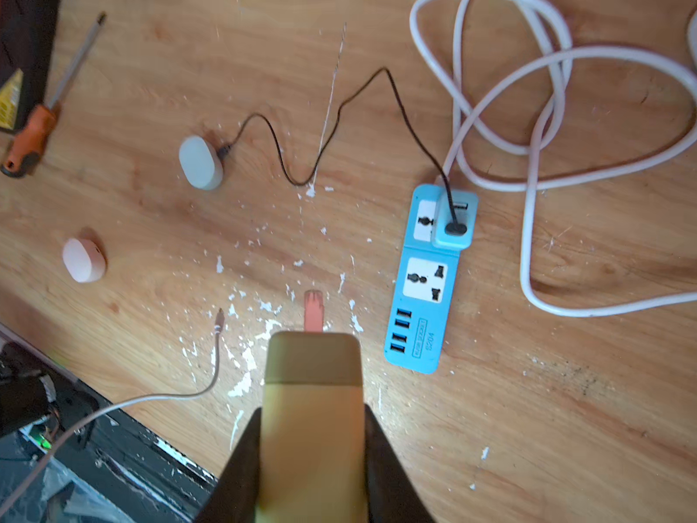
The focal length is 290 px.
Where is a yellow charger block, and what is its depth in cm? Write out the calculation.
Location: (311, 487)
Edges: (261, 427), (364, 427)
Apparent size = 364 - 261 = 103 px
Physical size: about 2.6 cm
Distance from the camera = focal length * physical size / apparent size = 290 * 2.6 / 103 = 7.3 cm
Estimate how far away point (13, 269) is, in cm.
46.2
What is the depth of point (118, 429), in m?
0.41
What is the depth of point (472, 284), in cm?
28.5
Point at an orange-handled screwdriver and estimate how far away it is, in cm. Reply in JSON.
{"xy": [26, 149], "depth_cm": 42.5}
